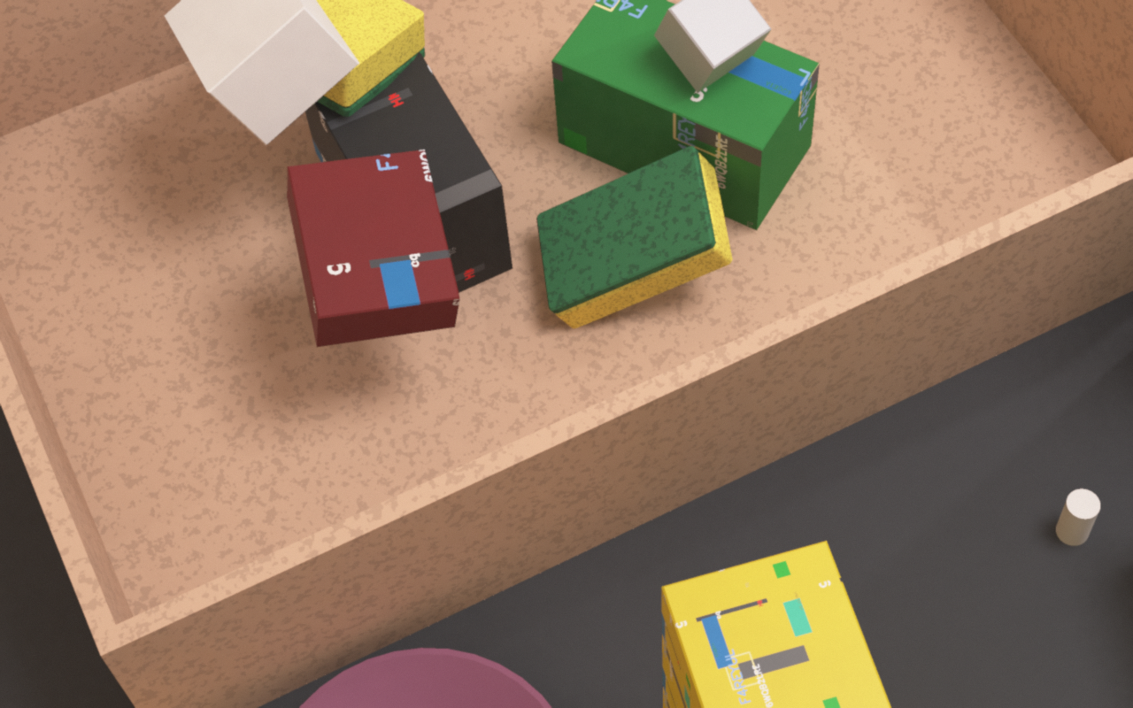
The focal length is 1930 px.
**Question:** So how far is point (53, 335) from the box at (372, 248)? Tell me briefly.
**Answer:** Straight-line distance, point (53, 335) to the box at (372, 248): 219 mm.

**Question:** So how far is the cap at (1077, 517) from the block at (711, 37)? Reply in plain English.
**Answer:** Straight-line distance, the cap at (1077, 517) to the block at (711, 37): 298 mm.

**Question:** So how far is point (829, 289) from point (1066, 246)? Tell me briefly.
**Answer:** Straight-line distance, point (829, 289) to point (1066, 246): 137 mm.

